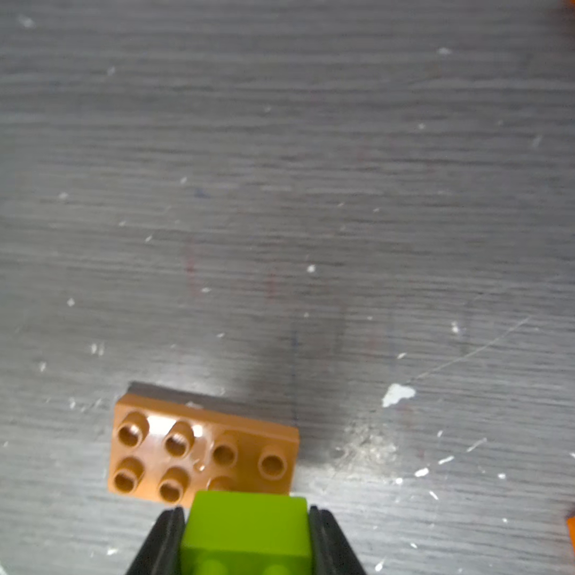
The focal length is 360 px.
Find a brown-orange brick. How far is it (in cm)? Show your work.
Location: (203, 449)
Edges: (111, 441), (291, 478)
Apparent size = sqrt((291 - 111)^2 + (478 - 441)^2) = 184 px
Physical size: about 5.9 cm
Distance = focal length * physical size / apparent size = 360 * 5.9 / 184 = 11.5 cm
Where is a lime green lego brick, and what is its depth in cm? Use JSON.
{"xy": [245, 524], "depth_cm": 8.5}
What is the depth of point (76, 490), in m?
0.139
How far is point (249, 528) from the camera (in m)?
0.084
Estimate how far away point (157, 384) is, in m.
0.128
